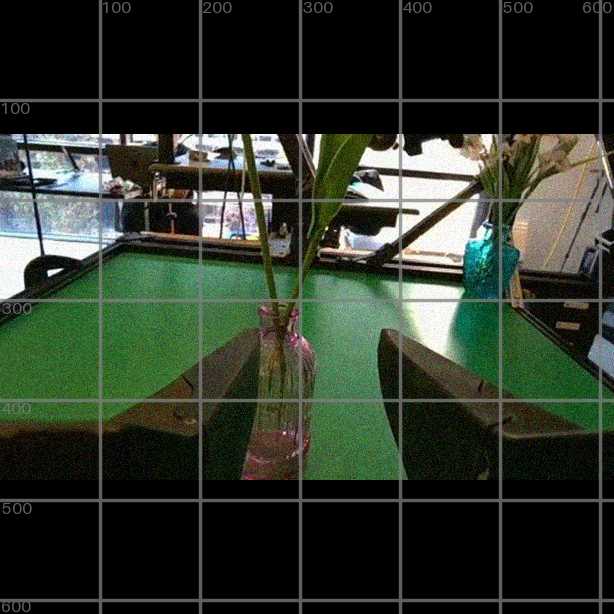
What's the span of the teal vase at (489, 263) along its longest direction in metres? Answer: ~0.130 m
